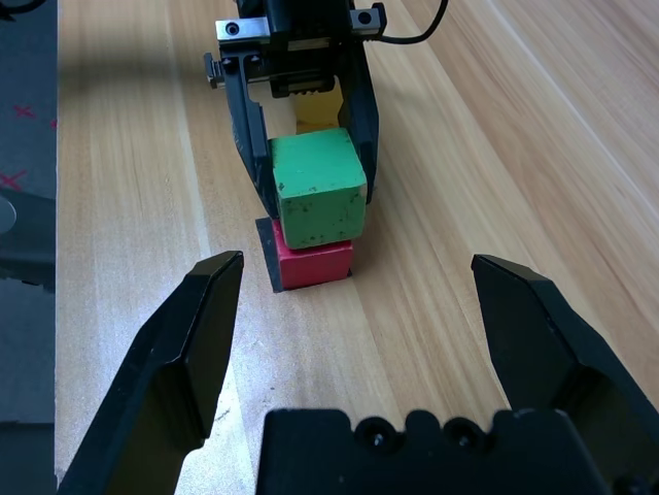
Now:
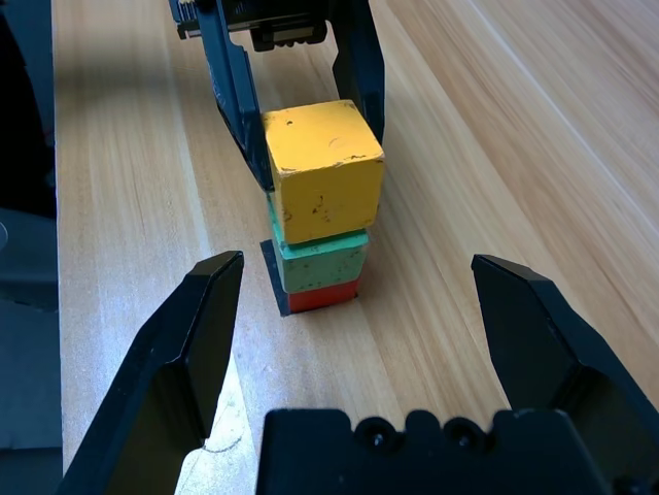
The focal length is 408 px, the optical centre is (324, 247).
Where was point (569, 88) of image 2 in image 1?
[575, 74]
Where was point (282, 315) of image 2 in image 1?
[275, 291]
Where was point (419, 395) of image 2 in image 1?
[409, 373]
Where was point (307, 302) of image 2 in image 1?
[300, 280]
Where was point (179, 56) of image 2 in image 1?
[182, 39]
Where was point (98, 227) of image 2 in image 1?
[96, 202]
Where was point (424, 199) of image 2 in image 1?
[422, 181]
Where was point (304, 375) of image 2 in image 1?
[294, 351]
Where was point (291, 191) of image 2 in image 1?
moved
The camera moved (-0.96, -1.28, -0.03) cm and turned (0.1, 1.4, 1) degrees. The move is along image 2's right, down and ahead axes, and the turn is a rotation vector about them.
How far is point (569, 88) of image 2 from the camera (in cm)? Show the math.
Match in image 1: (575, 74)
Lens distortion: small
With the camera's turn undone = (575, 74) rotated by (-0.1, -1.4, -1) degrees = (558, 73)
Shift in y = 73 − 88 = -15 px
Pixels from centre = 73 − 247 = -174 px
Depth = (focal length × move down − pixels from centre × move ahead) ÷ shift = (408 × (-1.28) − (-174) × (-0.03)) ÷ (-15) = (-522.24 − 5.22) ÷ (-15) = -527.46 ÷ (-15) = 35.2 cm
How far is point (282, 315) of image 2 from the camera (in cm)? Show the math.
Match in image 1: (275, 291)
Lens distortion: small
With the camera's turn undone = (275, 291) rotated by (-0.1, -1.4, -1) degrees = (266, 293)
Shift in y = 293 − 315 = -22 px
Pixels from centre = 293 − 247 = 46 px
Depth = (focal length × move down − pixels from centre × move ahead) ÷ shift = (408 × (-1.28) − 46 × (-0.03)) ÷ (-22) = (-522.24 − (-1.38)) ÷ (-22) = -520.86 ÷ (-22) = 23.7 cm
